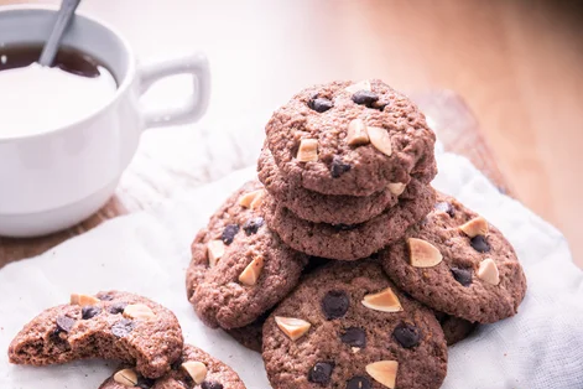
How wide is the cup handle at (188, 105) where the fingers would close on it? I need it in mm.
31 millimetres wide.
ok so the cup handle at (188, 105) and the stack of cookies at (352, 259), which one is further away from the camera in this shot
That's the cup handle.
Give an estimate of the overall length of the broken cookie half. I need it in mm.
Roughly 56 millimetres.
Along the viewing direction, how far away is the broken cookie half? I need it in mm.
Approximately 426 millimetres.
